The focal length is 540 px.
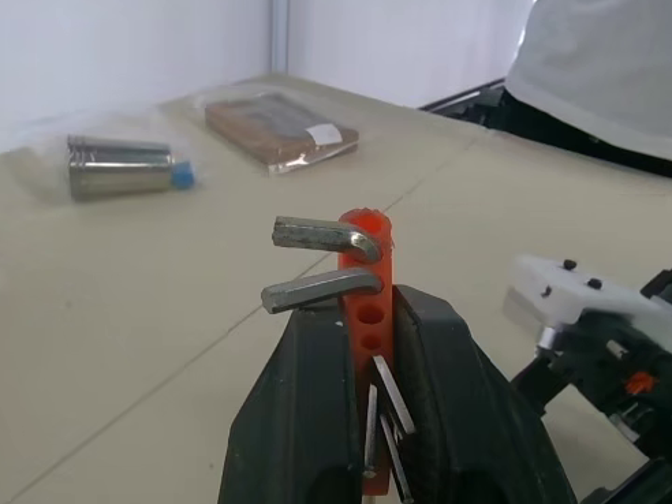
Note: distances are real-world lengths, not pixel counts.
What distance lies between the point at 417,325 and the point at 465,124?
0.80 m

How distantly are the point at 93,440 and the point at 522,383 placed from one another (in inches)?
9.09

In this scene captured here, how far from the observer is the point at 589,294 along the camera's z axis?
0.19 metres

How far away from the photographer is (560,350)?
199 millimetres

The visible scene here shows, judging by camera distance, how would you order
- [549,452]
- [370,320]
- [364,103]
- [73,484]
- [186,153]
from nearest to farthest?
[549,452] < [370,320] < [73,484] < [186,153] < [364,103]

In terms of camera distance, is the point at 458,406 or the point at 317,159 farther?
the point at 317,159

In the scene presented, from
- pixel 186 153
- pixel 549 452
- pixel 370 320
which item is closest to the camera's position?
pixel 549 452

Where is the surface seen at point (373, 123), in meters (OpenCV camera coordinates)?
(0.053, -0.185, 0.779)

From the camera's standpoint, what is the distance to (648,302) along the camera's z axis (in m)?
0.19

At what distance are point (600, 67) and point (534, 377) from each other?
1.953 feet

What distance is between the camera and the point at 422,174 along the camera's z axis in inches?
25.43

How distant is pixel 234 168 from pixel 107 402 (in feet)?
1.12

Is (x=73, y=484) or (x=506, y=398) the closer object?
(x=506, y=398)

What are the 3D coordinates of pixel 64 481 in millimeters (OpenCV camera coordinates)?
(-142, 120, 272)

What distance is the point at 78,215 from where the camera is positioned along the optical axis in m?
0.49

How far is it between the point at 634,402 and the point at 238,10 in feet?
2.83

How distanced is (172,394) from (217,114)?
436mm

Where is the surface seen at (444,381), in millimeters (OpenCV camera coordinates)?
(13, 16, 67)

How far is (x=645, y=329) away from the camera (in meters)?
0.19

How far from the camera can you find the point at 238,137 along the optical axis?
637mm

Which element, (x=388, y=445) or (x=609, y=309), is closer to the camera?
(x=388, y=445)

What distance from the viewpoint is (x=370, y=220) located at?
9.1cm

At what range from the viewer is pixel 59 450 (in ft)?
0.94
